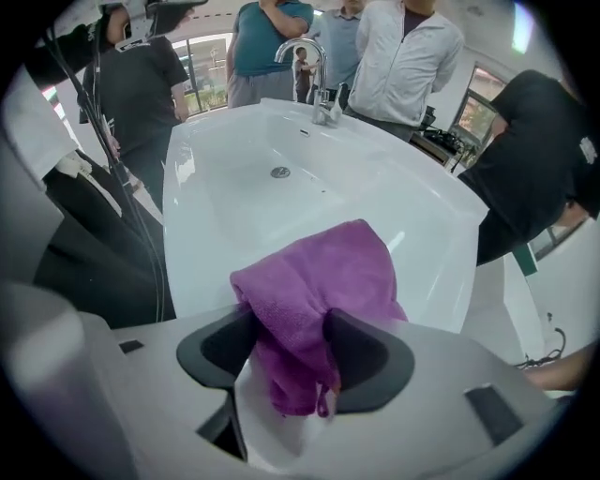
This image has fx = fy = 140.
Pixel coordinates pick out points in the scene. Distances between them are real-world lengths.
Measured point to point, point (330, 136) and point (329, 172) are 0.101 m apart.
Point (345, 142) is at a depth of 0.320 m.
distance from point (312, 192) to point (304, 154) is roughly 0.150 m
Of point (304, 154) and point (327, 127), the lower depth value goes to point (327, 127).
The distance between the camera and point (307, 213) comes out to 0.354 m.
